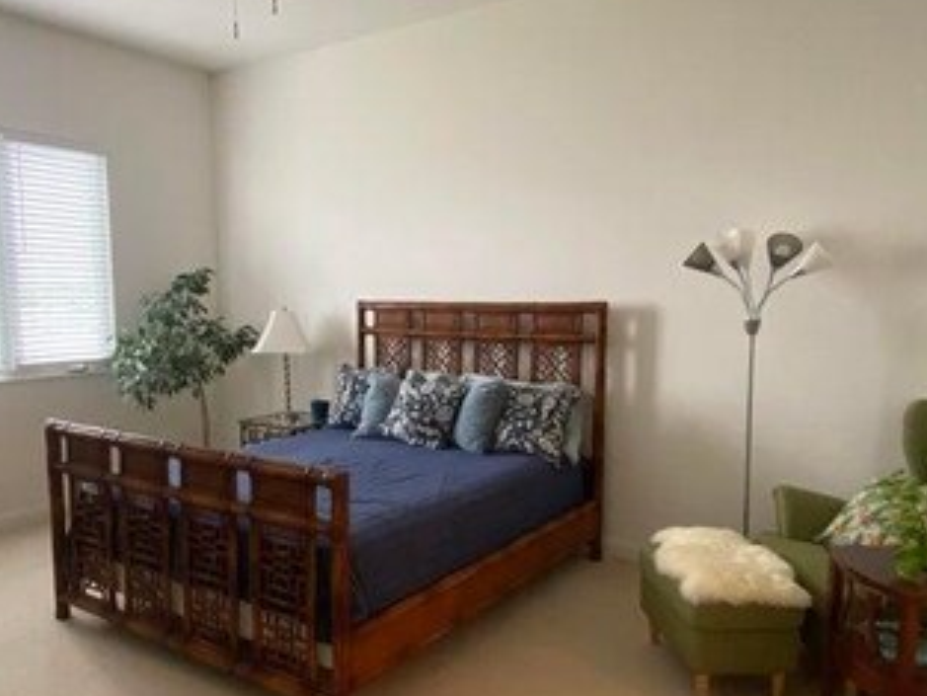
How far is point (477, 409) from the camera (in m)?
3.938
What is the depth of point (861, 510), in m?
2.773
